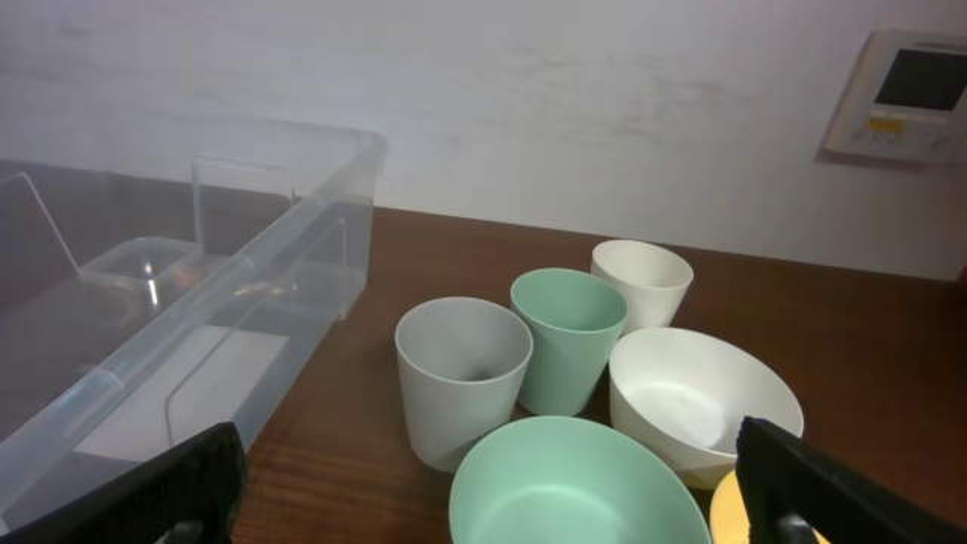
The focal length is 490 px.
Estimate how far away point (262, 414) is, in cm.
30.7
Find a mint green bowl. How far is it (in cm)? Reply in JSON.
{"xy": [559, 482], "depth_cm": 27.8}
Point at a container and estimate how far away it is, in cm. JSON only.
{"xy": [186, 221], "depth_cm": 47.6}
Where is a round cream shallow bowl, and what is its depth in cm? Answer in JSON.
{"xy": [689, 384], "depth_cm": 36.7}
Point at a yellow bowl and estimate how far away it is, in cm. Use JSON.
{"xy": [727, 516], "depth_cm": 23.3}
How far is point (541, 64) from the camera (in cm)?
53.8
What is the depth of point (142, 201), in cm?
47.0
